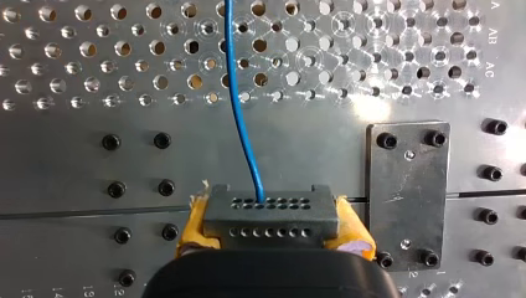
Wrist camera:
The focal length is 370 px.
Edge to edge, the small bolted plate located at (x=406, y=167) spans 5.0 cm.
